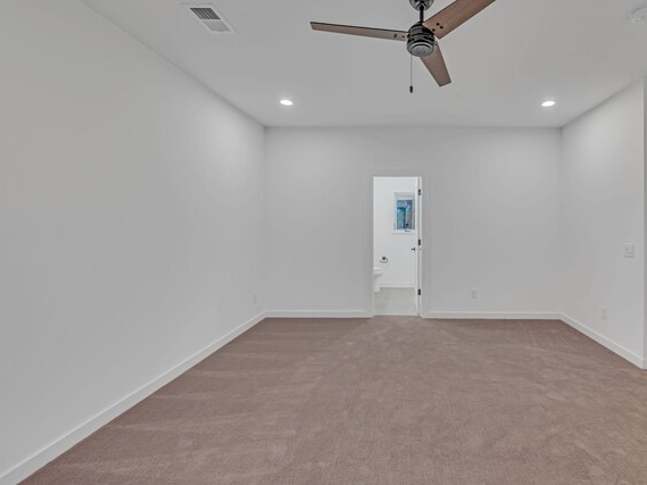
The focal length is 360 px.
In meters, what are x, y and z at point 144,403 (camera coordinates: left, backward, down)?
(1.27, -2.60, 1.16)

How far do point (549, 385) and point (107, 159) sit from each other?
3.62 meters

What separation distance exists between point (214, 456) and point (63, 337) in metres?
1.07

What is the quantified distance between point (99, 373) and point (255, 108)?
3.04 m

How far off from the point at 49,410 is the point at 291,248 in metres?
3.30

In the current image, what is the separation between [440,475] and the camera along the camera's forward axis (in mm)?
1781

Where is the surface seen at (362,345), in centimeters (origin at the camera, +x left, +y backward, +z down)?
(-42, -378, 110)

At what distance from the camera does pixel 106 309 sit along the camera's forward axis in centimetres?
235

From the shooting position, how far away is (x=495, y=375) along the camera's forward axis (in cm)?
297

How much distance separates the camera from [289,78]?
324cm

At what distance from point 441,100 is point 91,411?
3.98 meters

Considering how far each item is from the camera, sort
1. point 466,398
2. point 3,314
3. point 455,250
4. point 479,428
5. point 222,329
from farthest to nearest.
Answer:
point 455,250 → point 222,329 → point 466,398 → point 479,428 → point 3,314

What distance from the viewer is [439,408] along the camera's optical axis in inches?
96.1

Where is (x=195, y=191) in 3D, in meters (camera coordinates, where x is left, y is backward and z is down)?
(1.18, -3.32, -0.47)

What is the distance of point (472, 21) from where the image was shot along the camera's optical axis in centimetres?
226

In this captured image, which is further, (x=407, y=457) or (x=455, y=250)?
(x=455, y=250)

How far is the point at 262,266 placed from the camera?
489 cm

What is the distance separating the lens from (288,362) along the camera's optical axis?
3323 mm

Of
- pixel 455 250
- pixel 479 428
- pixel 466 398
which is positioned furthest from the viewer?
pixel 455 250

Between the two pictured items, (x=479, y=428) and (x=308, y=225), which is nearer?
(x=479, y=428)

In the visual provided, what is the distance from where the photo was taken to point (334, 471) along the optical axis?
183 cm

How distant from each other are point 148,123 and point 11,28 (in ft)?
3.06

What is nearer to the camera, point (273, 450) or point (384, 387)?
point (273, 450)
